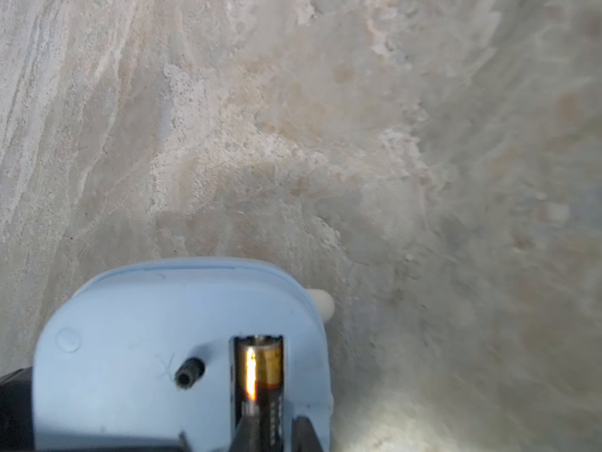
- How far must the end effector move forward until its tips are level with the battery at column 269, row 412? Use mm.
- Around 12 mm.
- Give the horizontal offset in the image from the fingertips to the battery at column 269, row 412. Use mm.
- 4 mm to the left.
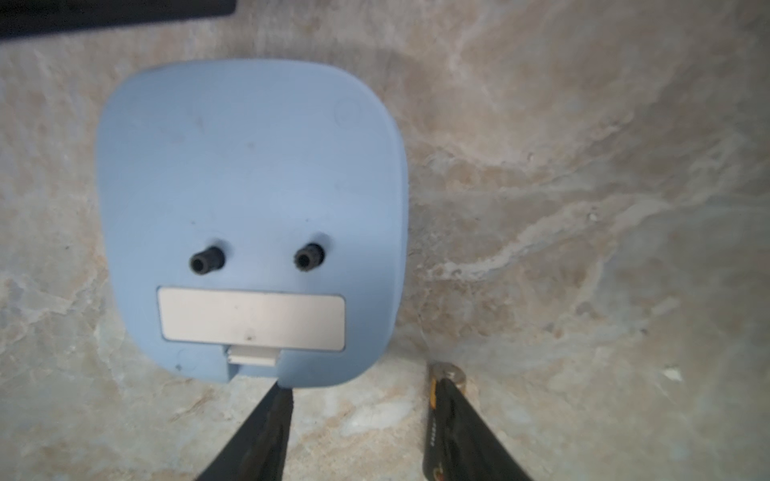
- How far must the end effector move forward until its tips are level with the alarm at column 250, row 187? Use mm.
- Around 11 mm.
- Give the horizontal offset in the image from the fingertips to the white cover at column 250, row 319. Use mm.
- 37 mm to the left.
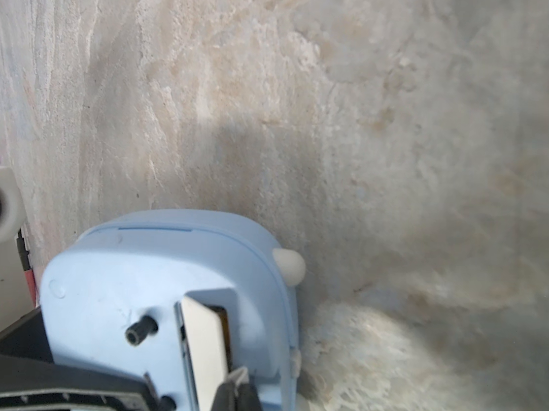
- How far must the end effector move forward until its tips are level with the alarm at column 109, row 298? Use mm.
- Around 22 mm.
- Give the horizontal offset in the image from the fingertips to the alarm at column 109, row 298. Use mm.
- 44 mm to the left.
